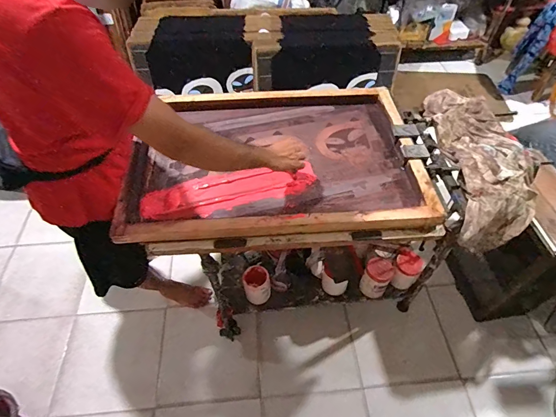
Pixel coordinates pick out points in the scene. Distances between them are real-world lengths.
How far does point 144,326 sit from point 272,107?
1103 millimetres

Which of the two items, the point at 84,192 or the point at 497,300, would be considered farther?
the point at 497,300

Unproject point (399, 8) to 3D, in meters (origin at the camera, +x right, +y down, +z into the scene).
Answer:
(0.853, -1.407, 2.478)

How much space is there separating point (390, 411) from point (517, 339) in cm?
71.7

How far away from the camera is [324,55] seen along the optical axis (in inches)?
79.94

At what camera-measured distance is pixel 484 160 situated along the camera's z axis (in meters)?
1.037

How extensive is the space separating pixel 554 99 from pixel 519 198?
155.1 centimetres

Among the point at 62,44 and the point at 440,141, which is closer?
the point at 62,44

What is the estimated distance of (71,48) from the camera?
24.82 inches

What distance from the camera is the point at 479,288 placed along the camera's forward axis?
5.028 feet

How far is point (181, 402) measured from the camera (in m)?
1.381

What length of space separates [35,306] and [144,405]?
0.734 meters

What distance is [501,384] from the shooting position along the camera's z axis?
1.414 meters

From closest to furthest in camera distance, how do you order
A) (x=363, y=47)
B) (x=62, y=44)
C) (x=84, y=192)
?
(x=62, y=44) < (x=84, y=192) < (x=363, y=47)

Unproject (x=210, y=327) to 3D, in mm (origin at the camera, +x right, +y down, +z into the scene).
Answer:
(-298, 525, 1558)

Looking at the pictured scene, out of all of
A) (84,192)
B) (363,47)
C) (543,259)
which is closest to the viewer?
(84,192)

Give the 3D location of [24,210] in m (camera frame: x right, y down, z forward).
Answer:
(-1.414, 0.010, 1.968)

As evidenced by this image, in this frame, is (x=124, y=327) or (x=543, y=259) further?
(x=124, y=327)

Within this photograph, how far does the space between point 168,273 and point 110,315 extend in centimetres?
31.1

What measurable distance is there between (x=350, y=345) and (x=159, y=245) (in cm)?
98.4

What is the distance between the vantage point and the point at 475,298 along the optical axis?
1.538m

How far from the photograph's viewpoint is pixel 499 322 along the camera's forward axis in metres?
1.674

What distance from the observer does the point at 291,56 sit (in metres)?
2.014
